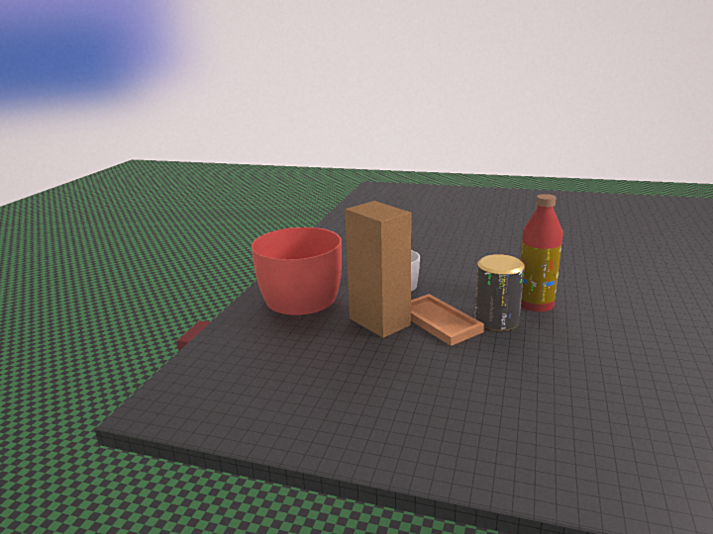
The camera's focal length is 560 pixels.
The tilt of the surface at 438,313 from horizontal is 0 deg.
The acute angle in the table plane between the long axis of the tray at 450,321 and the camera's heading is 33 deg.
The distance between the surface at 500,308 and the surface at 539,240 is 13.4 cm.
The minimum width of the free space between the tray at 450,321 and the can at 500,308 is 0.6 cm.
